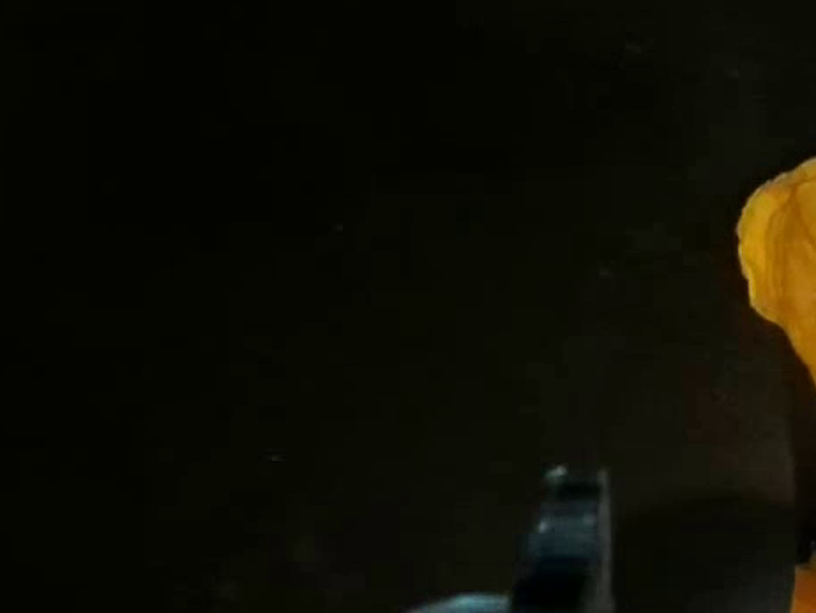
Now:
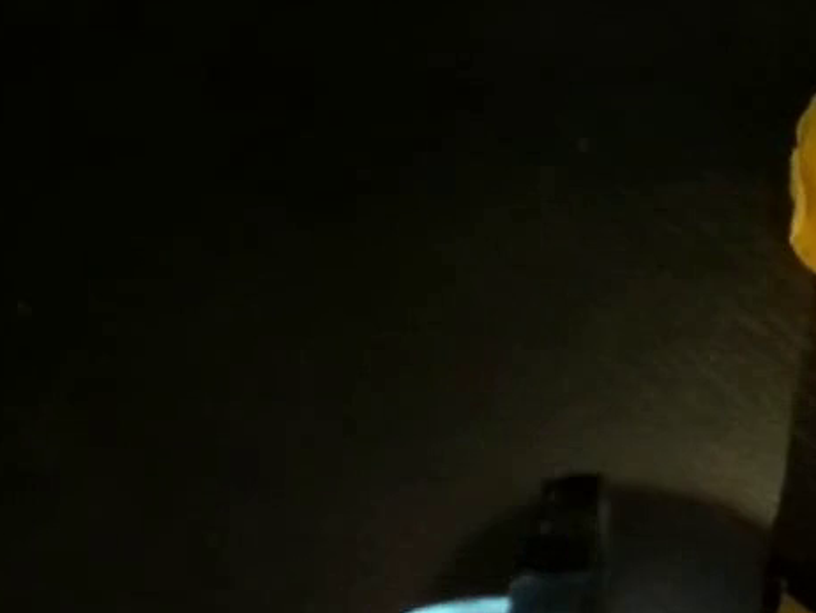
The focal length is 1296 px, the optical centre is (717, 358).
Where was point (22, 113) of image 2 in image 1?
[256, 331]
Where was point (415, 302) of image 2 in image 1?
[525, 399]
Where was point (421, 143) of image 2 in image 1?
[507, 294]
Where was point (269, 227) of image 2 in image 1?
[422, 369]
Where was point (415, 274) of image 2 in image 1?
[521, 380]
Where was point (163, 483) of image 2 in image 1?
[384, 558]
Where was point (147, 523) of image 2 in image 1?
[378, 589]
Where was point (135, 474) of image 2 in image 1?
[364, 556]
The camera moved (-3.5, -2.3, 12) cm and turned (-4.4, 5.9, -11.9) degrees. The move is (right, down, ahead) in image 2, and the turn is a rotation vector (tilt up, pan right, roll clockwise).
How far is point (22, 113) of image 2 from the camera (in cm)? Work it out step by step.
In image 1: (256, 331)
Lens distortion: small
Without the rotation = (256, 331) rotated by (4.4, -5.9, 11.9) degrees = (123, 114)
Parallax in x = 123 - 22 = 101 px
Pixels from centre = 123 - 717 = -594 px
Depth = (focal length * move right - pixels from centre * move ahead) / parallax = (1296 * (-3.5) - (-594) * 12) / 101 = (-4536 - (-7128)) / 101 = 2592 / 101 = 25.7 cm
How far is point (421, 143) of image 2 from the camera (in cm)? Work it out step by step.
In image 1: (507, 294)
Lens distortion: small
Without the rotation = (507, 294) rotated by (4.4, -5.9, 11.9) degrees = (395, 134)
Parallax in x = 395 - 421 = -26 px
Pixels from centre = 395 - 717 = -322 px
Depth = (focal length * move right - pixels from centre * move ahead) / parallax = (1296 * (-3.5) - (-322) * 12) / (-26) = (-4536 - (-3864)) / (-26) = -672 / (-26) = 25.8 cm
